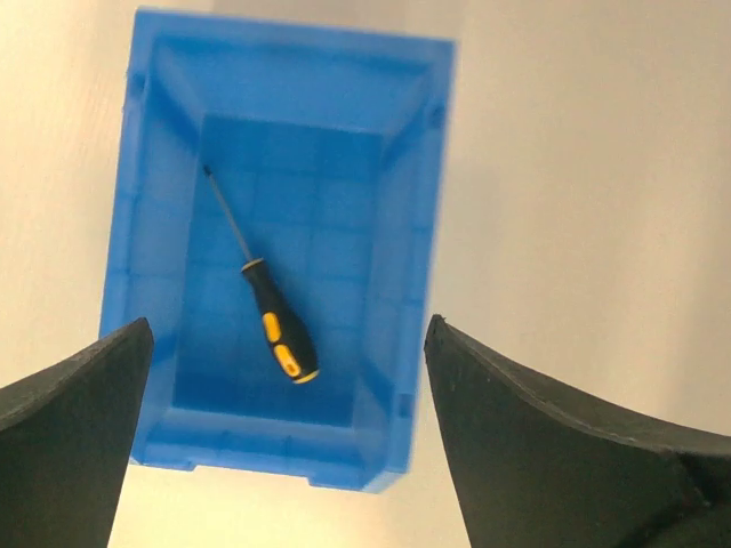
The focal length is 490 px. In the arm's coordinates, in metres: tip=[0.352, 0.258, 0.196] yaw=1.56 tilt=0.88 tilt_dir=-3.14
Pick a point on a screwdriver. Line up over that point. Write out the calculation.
Screwdriver: at (287, 336)
Going straight down, the gripper lands at: (296, 294)
Error right in the image ≈ -0.006 m
Error up in the image ≈ -0.025 m
Image right, in the arm's axes = (cos(yaw), sin(yaw)) = (cos(1.56), sin(1.56)) = (0.011, 1.000)
Image up, in the arm's axes = (-sin(yaw), cos(yaw)) = (-1.000, 0.011)
Move = error right · image right + error up · image up = -0.006 · (0.011, 1.000) + (-0.025) · (-1.000, 0.011) = (0.025, -0.006) m
Target = tip + move = (0.352, 0.258) + (0.025, -0.006) = (0.377, 0.252) m
Distance to move = √(0.025² + (-0.006)²) = 0.026 m
Lined up before the move (within 0.02 m)? 0.026 ≥ 0.02, so no
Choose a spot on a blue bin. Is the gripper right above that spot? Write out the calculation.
Blue bin: at (304, 107)
Going straight down, the gripper lands at: (296, 294)
Error right in the image ≈ 0.006 m
Error up in the image ≈ 0.117 m
Image right, in the arm's axes = (cos(yaw), sin(yaw)) = (cos(1.56), sin(1.56)) = (0.011, 1.000)
Image up, in the arm's axes = (-sin(yaw), cos(yaw)) = (-1.000, 0.011)
Move = error right · image right + error up · image up = 0.006 · (0.011, 1.000) + 0.117 · (-1.000, 0.011) = (-0.117, 0.007) m
Target = tip + move = (0.352, 0.258) + (-0.117, 0.007) = (0.235, 0.265) m
Distance to move = √((-0.117)² + 0.007²) = 0.117 m
Lined up (within 0.02 m)? 0.117 ≥ 0.02, so no
